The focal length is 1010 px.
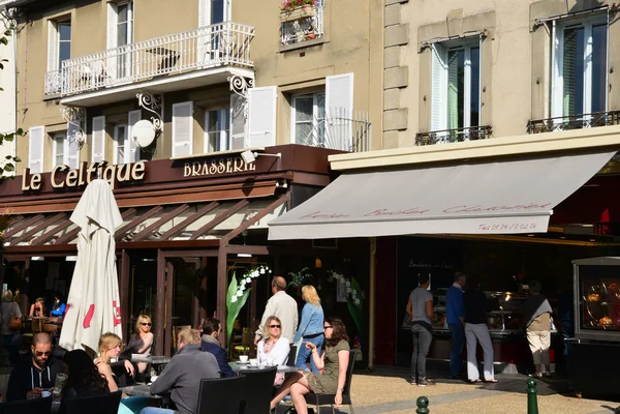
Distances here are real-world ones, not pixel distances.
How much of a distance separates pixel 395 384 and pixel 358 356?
227 cm

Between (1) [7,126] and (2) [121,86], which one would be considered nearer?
(2) [121,86]

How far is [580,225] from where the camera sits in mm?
15672

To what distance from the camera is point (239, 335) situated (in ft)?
55.9

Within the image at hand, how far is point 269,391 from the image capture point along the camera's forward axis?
31.4 feet

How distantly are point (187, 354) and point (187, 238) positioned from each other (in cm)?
879

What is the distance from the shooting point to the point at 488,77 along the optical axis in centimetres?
1644

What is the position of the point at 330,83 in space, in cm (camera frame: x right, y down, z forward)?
(37, -226, 1856)

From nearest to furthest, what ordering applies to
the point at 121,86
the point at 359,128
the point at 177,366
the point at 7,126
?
the point at 177,366
the point at 359,128
the point at 121,86
the point at 7,126

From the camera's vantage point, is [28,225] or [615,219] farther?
[28,225]

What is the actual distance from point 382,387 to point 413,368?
649 millimetres

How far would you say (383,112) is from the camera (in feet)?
58.7

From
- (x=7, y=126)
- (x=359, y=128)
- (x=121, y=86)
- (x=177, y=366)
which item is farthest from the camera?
(x=7, y=126)

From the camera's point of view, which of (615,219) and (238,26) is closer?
(615,219)

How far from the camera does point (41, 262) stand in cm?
2200

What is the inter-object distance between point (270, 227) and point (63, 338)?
148 inches

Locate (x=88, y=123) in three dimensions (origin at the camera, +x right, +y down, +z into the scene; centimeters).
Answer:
(-525, -197, 2403)

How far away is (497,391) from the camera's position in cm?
1462

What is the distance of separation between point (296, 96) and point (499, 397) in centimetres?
817

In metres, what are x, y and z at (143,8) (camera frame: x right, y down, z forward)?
(-3.73, -4.43, 22.69)

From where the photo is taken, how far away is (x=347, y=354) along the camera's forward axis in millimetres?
11250

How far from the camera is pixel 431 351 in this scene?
17672 millimetres

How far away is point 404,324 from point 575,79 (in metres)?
5.21
